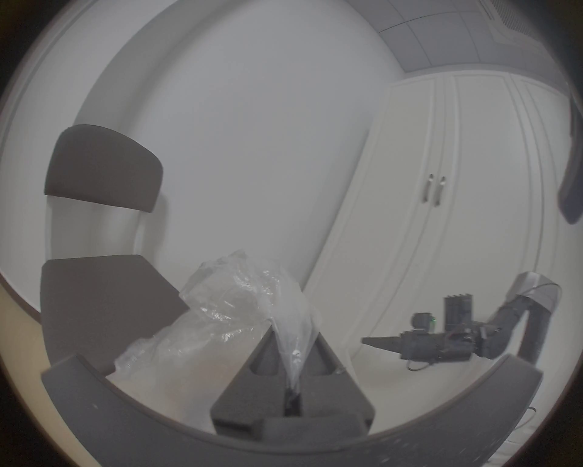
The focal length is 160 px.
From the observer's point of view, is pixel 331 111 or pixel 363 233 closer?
pixel 363 233

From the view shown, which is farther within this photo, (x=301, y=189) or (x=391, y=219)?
(x=301, y=189)

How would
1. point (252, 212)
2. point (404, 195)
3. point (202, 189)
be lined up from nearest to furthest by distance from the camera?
point (404, 195) < point (202, 189) < point (252, 212)

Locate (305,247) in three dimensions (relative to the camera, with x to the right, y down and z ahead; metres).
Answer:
(0.092, 0.086, 1.007)

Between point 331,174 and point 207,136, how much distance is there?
0.725m

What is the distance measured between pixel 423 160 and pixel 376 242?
0.375 meters

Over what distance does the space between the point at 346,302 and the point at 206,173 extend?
2.591ft

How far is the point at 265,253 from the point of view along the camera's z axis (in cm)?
86.5

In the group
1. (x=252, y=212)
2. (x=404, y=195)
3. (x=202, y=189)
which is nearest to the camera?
(x=404, y=195)

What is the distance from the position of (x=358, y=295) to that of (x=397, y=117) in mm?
856

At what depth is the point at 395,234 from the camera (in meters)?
0.501

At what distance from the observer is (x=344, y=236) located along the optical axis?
68.1cm

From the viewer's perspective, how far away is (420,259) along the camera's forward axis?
0.412m

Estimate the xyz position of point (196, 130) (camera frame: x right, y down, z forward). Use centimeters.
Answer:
(-38.8, -42.9, 51.1)

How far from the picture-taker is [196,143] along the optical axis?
0.530m

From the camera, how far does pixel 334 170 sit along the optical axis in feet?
3.092

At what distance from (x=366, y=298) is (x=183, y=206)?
0.821 meters

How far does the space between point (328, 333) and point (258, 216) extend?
0.632m

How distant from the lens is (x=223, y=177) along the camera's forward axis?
63.7 cm

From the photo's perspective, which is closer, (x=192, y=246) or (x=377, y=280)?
(x=377, y=280)

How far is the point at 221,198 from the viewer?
2.169ft

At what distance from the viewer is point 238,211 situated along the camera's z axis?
72.0 cm

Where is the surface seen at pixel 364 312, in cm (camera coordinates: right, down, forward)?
(26.9, 28.6, 50.8)
